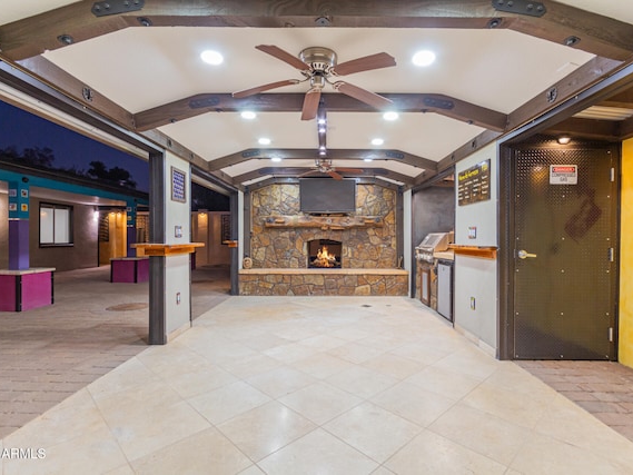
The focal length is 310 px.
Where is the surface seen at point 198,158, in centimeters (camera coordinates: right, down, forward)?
(-184, -124, 488)

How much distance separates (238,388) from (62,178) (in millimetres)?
8377

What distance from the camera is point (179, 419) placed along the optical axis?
2.20 metres

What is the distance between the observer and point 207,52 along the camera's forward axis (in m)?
2.34

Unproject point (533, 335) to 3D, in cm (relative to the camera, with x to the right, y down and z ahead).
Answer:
(235, 106, 331)

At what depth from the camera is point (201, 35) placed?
2.11 metres

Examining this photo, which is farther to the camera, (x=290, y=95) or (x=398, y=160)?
(x=398, y=160)

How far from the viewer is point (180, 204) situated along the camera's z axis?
14.3 ft

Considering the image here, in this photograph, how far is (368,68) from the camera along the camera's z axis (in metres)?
2.12

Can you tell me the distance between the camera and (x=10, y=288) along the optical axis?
5.55 meters

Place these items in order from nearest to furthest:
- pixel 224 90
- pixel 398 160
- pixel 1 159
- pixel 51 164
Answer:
pixel 224 90, pixel 398 160, pixel 1 159, pixel 51 164

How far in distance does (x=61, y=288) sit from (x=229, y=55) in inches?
333

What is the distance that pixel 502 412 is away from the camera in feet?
7.47

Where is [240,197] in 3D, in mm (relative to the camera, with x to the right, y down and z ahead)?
(-1810, -963, 7452)

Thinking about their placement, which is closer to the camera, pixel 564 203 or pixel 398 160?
pixel 564 203

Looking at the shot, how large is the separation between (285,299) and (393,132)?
159 inches

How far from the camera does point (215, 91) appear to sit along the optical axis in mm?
3053

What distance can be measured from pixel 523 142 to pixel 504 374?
241 cm

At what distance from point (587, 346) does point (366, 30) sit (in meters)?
3.85

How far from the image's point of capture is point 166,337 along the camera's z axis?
12.7ft

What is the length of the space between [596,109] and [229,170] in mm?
5464

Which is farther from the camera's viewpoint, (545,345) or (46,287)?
(46,287)

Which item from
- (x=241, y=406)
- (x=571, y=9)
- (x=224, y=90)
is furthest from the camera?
(x=224, y=90)
